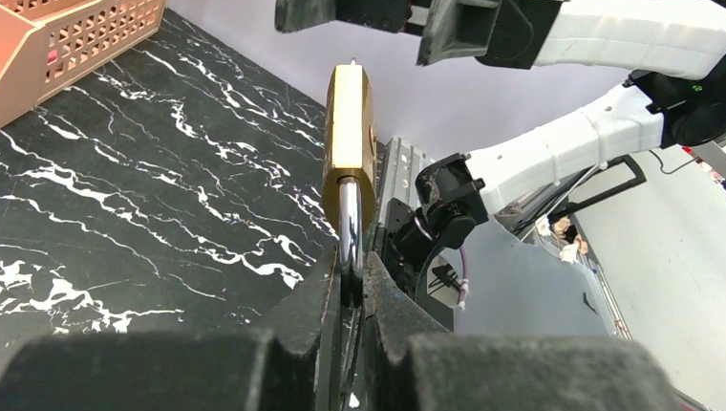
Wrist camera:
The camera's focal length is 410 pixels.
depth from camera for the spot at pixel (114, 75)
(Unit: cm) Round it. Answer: 48 centimetres.
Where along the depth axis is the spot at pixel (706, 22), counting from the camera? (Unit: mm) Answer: 348 millimetres.
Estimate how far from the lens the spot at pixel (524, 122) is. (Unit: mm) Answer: 735 millimetres.
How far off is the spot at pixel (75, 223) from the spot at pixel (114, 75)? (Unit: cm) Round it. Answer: 22 centimetres.
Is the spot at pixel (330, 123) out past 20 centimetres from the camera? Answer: No.
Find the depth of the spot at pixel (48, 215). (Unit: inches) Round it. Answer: 13 inches.
